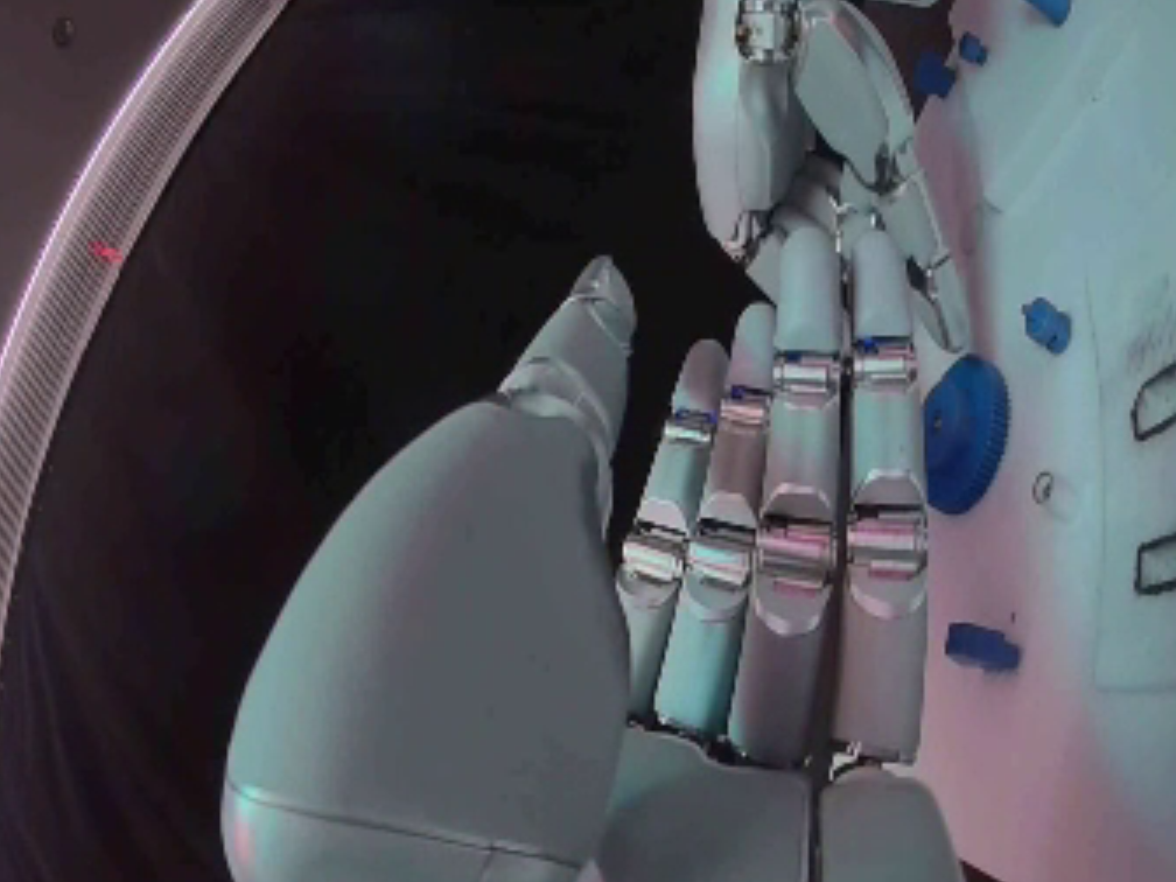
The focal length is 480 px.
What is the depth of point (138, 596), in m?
0.663
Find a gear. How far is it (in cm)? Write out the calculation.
Position in the image: (967, 435)
Edge pixels: (967, 355), (967, 512)
Apparent size = 512 - 355 = 157 px
True size ≈ 5.8 cm
Distance from the camera = focal length × true size / apparent size = 480 × 5.8 / 157 = 17.7 cm
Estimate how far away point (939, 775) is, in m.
0.140
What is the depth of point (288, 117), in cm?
80.6
